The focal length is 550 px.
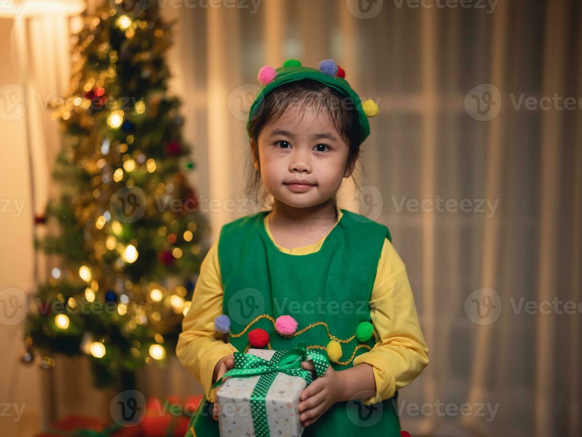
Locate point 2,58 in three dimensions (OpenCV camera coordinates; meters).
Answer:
(-1.44, -0.80, 2.70)

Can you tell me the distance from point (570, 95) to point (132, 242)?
212 centimetres

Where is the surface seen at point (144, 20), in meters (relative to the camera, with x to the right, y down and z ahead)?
(-0.62, -0.85, 2.33)

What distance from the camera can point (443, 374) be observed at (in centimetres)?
285

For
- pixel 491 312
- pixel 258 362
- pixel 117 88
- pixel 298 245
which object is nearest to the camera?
pixel 258 362

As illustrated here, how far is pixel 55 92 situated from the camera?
2.76 meters

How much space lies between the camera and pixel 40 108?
2.75 metres

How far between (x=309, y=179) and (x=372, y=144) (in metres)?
1.60

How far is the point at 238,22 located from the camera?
2.84 meters

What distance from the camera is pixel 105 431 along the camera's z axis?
253cm

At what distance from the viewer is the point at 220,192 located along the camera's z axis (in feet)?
9.43

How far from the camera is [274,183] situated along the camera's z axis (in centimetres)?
130

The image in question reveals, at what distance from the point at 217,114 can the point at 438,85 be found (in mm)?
1125

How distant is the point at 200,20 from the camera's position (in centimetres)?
285

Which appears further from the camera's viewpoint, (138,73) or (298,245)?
(138,73)

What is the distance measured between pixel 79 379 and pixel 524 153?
258cm

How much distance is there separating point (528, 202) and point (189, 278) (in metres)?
1.68

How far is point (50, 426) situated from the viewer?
9.25 feet

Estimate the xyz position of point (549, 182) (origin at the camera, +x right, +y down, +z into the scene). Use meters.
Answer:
(1.23, -0.17, 2.66)

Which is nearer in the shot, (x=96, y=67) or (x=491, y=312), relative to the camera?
(x=96, y=67)

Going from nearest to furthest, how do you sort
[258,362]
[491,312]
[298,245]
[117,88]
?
[258,362] → [298,245] → [117,88] → [491,312]

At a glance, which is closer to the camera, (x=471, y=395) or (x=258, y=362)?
(x=258, y=362)

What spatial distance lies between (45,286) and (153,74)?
1.07 meters
